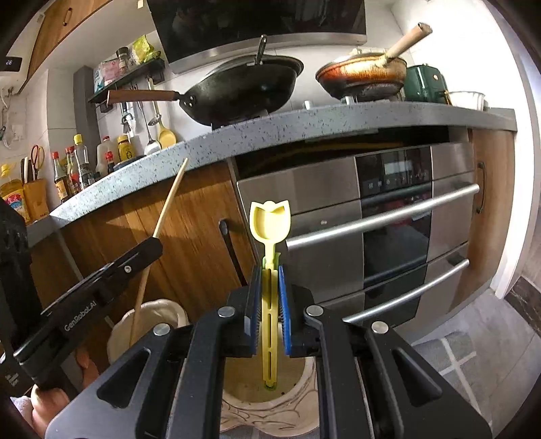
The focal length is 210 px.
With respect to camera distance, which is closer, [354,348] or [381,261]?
[354,348]

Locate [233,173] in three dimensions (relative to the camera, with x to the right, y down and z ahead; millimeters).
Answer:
(-56, -78, 328)

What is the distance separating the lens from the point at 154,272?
1.207ft

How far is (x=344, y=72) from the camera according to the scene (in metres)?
0.441

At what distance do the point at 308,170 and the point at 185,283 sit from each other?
0.312 meters

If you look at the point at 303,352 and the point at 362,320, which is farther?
the point at 362,320

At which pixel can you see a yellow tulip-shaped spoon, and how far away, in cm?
(269, 223), 13.0 cm

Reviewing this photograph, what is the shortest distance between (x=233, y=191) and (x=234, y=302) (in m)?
0.253

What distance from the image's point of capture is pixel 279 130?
0.270 metres

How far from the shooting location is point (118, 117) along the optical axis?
71.2cm

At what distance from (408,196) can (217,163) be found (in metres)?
0.363

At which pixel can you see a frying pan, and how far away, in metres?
[362,74], 0.422 metres

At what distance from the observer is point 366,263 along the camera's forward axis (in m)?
0.390

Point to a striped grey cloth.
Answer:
(467, 358)

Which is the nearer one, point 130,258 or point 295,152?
point 130,258

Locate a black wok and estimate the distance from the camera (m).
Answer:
(243, 91), 0.421 m

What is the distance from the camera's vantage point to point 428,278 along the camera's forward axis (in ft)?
1.359

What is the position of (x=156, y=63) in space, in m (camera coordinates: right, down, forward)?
(-0.476, -0.672, 0.597)

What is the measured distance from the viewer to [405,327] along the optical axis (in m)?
0.481

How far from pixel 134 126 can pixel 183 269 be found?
0.780 meters

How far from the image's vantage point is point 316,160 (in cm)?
33.0

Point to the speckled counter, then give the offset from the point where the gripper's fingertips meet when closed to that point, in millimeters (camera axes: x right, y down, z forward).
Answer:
(271, 132), offset (3, -160, 141)
